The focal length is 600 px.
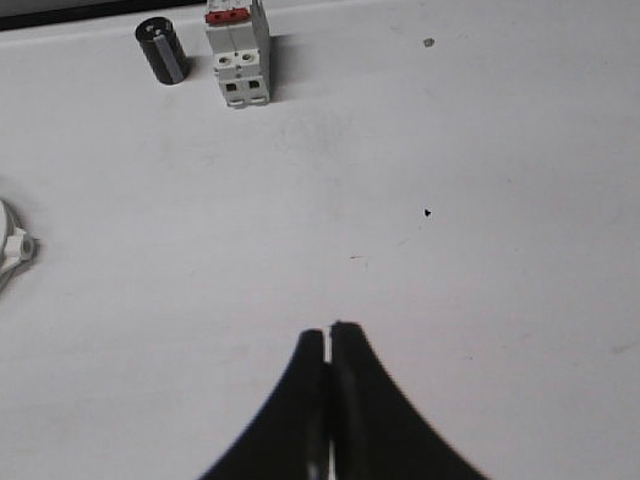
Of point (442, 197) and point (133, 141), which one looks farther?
point (133, 141)

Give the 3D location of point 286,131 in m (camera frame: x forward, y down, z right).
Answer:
(0.456, -0.083, -0.025)

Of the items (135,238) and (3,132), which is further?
(3,132)

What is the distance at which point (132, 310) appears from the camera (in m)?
0.39

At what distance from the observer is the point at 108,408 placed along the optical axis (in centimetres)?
36.1

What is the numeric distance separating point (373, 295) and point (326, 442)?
295 millimetres

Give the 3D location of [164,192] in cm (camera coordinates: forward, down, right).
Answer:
(44.1, -3.5, -11.4)

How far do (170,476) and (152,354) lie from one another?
2.89 inches

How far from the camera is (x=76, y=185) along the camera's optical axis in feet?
1.50

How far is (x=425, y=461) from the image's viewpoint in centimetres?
7.2

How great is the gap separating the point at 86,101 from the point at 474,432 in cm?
39.4

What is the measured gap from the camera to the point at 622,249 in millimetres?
369

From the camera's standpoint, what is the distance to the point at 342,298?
1.235 ft

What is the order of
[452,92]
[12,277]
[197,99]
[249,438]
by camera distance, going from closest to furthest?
[249,438]
[12,277]
[452,92]
[197,99]

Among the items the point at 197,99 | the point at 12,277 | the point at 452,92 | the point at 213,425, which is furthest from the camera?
the point at 197,99

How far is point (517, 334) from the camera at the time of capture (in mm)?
350

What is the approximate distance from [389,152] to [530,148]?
0.319 ft

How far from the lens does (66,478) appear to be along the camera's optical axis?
1.128 ft

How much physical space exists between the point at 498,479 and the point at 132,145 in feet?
1.13

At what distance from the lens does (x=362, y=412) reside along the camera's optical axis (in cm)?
8.3

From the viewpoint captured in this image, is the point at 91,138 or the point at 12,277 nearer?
the point at 12,277

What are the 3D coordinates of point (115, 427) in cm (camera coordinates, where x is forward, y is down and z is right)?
(35.4, 10.7, -11.7)

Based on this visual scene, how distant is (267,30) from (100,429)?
12.70 inches
